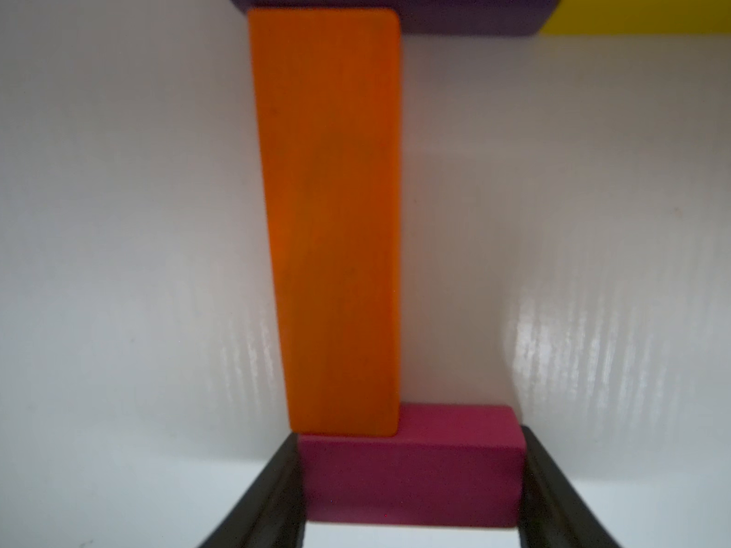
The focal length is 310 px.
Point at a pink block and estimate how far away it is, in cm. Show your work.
Location: (440, 474)
Edge pixels: (302, 461), (522, 467)
Span in the image = √((522 - 302)² + (467 - 461)²) = 220 px
Actual span ≈ 5.8 cm
Distance from the camera = focal length × actual span / span in the image = 310 × 5.8 / 220 = 8.2 cm
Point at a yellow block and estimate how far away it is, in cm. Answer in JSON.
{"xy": [601, 20], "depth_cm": 6.9}
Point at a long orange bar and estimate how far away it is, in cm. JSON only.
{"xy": [323, 54], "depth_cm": 6.1}
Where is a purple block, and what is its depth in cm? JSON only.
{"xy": [514, 18], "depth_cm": 6.4}
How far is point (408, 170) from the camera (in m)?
0.08
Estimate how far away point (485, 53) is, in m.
0.07
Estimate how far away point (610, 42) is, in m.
0.07
